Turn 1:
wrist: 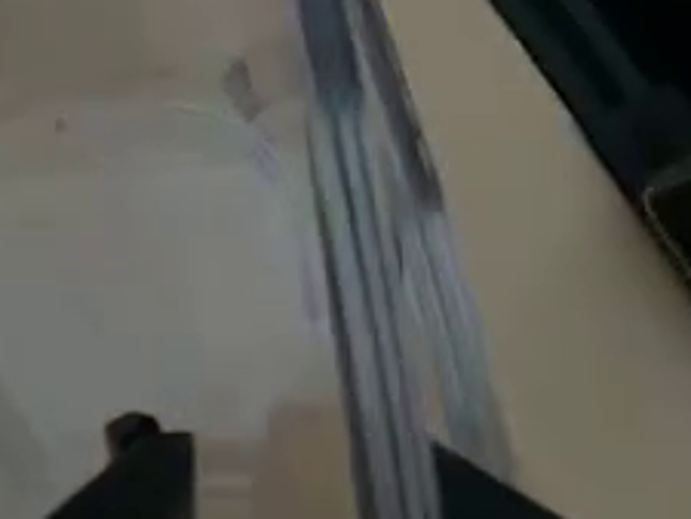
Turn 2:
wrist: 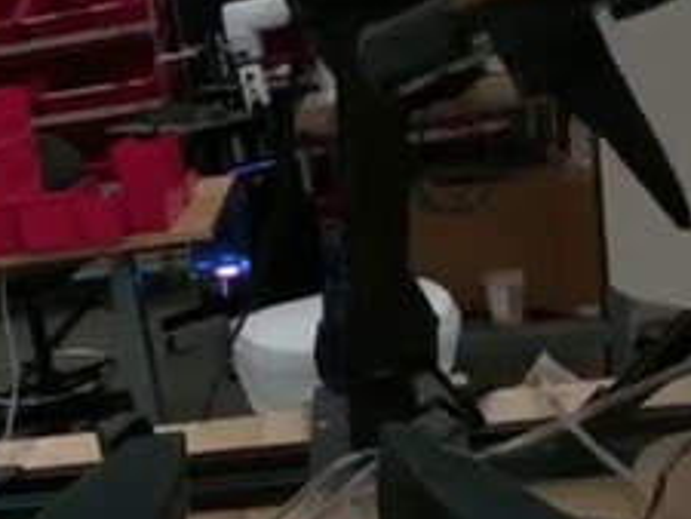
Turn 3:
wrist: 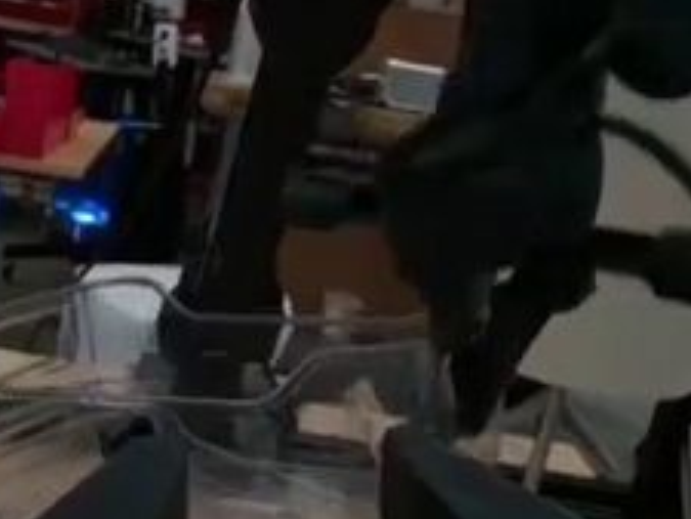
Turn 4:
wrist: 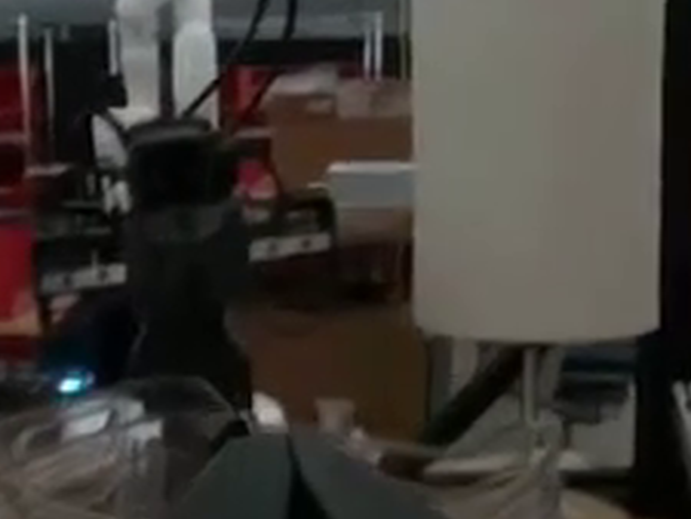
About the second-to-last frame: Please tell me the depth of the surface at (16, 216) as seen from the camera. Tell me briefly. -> Somewhere near 360.5 cm.
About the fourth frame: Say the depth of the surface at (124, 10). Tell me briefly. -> Estimated at 234.4 cm.
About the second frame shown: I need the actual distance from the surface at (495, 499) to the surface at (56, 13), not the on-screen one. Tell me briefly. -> Somewhere around 459.6 cm.
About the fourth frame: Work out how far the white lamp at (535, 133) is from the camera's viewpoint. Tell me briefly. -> I'd estimate 61.6 cm.
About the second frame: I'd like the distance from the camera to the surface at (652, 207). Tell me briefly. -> That's 61.7 cm.
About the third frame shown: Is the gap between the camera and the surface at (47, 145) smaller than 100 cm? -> no
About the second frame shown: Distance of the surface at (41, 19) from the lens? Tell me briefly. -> Estimated at 430.6 cm.
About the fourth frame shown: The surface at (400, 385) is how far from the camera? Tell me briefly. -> The depth is 246.6 cm.
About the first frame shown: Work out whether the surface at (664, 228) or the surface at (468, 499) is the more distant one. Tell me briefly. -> The surface at (664, 228).
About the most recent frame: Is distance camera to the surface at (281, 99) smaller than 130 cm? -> no
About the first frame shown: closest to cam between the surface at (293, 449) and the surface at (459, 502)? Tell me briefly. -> The surface at (459, 502) is nearer the lens.
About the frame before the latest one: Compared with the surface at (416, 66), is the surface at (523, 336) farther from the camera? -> no
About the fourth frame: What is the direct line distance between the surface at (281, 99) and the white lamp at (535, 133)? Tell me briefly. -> ~212.5 cm
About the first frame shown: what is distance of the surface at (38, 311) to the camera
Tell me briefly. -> The depth is 23.0 cm.
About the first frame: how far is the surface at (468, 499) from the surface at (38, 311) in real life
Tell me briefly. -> The distance is about 16.6 cm.
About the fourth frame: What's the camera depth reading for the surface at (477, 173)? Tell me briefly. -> I'd say 63.0 cm.
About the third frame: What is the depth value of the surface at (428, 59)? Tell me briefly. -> Looks like 251.6 cm.
